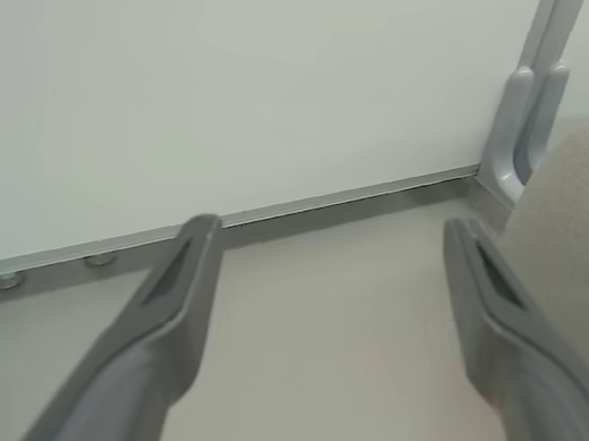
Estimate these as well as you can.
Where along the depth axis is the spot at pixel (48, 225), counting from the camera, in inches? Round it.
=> About 23 inches from the camera.
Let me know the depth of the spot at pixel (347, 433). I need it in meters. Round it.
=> Depth: 0.56 meters.
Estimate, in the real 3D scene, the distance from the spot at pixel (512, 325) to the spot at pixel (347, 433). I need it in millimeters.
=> Looks like 522 millimeters.
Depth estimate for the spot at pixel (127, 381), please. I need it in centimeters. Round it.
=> Close to 7 centimeters.
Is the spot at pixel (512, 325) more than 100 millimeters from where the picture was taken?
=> No.
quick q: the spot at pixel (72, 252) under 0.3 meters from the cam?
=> No.
